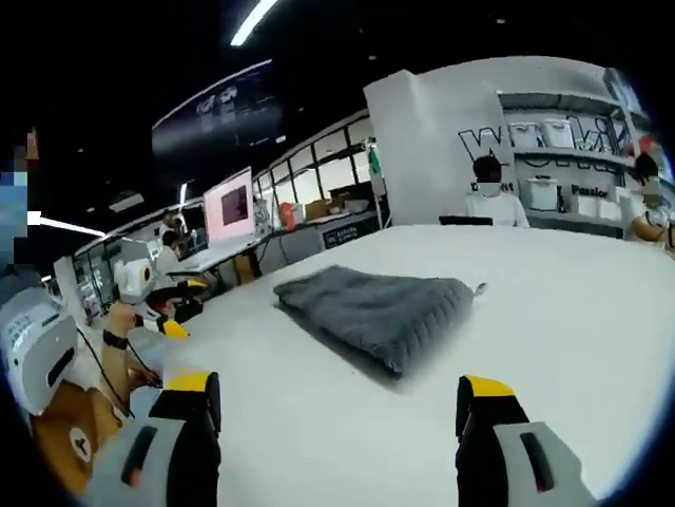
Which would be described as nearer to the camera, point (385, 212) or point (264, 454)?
point (264, 454)

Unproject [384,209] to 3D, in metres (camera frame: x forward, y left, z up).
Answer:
(2.714, -0.570, 0.784)

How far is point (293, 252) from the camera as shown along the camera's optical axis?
215.4cm

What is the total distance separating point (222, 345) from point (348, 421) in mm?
298

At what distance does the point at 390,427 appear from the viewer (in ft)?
0.540

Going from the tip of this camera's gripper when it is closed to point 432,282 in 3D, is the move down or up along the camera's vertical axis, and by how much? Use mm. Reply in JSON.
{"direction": "up", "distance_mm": 38}

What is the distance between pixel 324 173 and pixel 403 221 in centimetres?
234.6

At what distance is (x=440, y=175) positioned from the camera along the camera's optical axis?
2.210 meters

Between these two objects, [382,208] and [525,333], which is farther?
[382,208]

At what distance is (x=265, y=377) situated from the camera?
0.883 ft

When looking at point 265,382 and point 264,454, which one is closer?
point 264,454

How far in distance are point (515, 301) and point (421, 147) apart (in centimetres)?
256.4

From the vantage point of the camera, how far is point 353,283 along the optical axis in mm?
412

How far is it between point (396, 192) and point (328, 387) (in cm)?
275.7

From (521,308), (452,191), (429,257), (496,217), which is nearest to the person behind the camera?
(521,308)

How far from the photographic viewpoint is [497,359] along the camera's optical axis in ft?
0.636

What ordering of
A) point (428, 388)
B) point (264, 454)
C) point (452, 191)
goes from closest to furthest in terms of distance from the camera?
1. point (264, 454)
2. point (428, 388)
3. point (452, 191)

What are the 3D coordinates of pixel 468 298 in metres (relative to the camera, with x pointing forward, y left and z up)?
(0.285, -0.189, -0.040)

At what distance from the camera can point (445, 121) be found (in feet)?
6.263

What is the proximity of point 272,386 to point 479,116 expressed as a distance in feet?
9.218

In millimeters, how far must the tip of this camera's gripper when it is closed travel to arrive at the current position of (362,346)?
127

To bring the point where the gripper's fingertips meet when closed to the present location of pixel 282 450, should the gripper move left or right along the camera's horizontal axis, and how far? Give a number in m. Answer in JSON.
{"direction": "left", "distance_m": 0.067}

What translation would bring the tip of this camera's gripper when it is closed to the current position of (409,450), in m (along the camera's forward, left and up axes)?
(0.007, -0.048, -0.096)

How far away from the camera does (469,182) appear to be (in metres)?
2.012

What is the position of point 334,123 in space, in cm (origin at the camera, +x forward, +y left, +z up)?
(337.3, 8.7, 268.1)

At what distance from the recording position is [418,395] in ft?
0.629

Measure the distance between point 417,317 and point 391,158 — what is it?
2.771 meters
